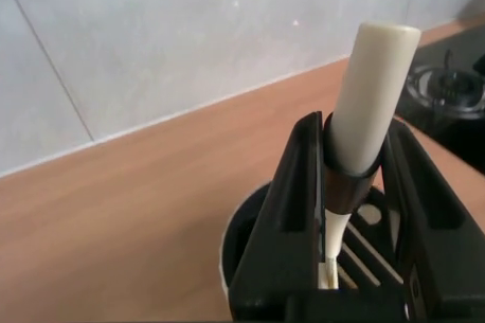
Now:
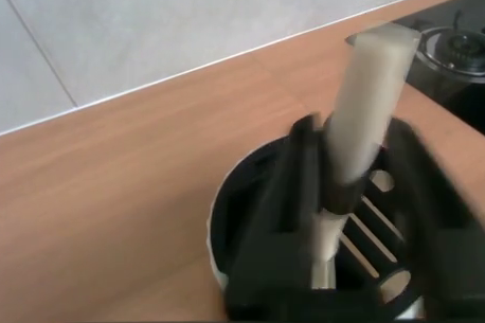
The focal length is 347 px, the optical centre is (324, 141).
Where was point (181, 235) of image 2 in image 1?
[191, 263]
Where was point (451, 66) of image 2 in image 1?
[442, 102]
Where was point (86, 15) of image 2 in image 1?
[108, 59]
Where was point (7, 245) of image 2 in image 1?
[30, 272]
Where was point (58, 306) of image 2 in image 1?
out of view
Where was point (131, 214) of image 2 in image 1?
[145, 243]
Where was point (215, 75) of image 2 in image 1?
[223, 111]
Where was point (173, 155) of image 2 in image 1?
[183, 186]
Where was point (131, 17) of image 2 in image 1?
[149, 60]
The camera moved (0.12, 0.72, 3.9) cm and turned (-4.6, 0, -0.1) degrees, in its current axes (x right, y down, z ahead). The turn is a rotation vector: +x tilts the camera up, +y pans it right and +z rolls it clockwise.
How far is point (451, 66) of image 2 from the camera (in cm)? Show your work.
In image 1: (442, 102)
Lens distortion: small
Corrected for the turn = (442, 102) rotated by (4.6, 0, 0.1) degrees = (444, 74)
Disparity in y = 74 - 66 = 8 px, too small to triangulate
Depth by eye ≈ 60.9 cm
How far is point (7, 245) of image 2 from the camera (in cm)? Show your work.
In image 1: (30, 272)
Lens distortion: small
Corrected for the turn = (30, 272) rotated by (4.6, 0, 0.1) degrees = (38, 241)
Disparity in x = 38 - 7 = 31 px
Pixels from centre = 38 - 324 = -286 px
Depth = (focal length · move right - pixels from centre · move ahead) / disparity = (347 · 0.12 - (-286) · 3.9) / 31 = (41.64 - (-1115.4)) / 31 = 1157.04 / 31 = 37.3 cm
